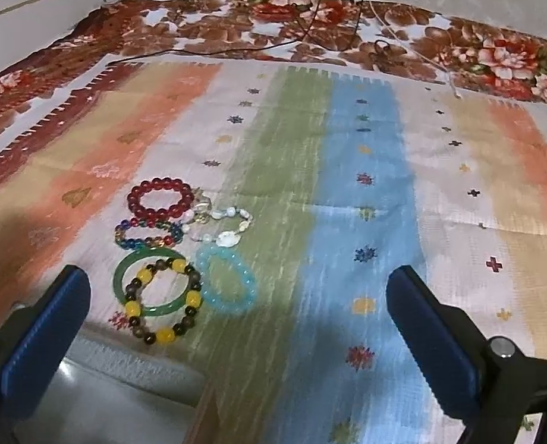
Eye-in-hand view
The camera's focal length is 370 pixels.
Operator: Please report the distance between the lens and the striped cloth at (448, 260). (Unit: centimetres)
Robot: Somewhere near 33.1 centimeters.
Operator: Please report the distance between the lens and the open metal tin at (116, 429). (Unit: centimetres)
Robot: Somewhere near 20.5 centimeters.
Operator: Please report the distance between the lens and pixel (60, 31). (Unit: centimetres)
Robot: Somewhere near 90.0 centimeters.
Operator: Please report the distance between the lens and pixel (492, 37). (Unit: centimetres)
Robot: Somewhere near 75.9 centimeters.
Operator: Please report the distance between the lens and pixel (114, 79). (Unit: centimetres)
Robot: Somewhere near 66.2 centimeters.
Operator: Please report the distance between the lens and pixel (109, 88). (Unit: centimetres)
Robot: Somewhere near 63.3 centimeters.
